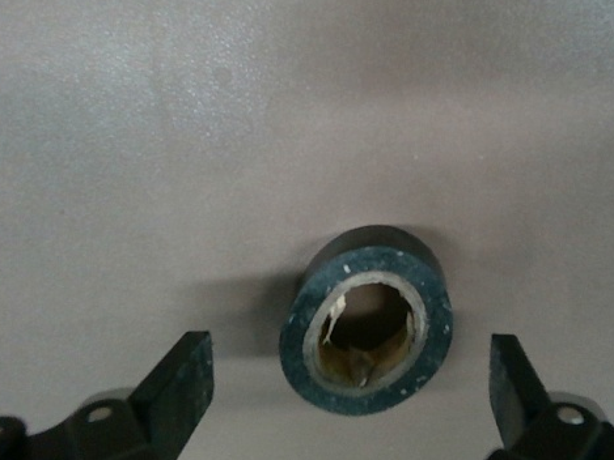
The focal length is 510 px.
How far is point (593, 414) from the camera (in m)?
0.11
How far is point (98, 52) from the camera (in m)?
0.14
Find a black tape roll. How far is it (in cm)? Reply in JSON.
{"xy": [365, 336], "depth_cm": 16.4}
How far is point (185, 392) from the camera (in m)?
0.13
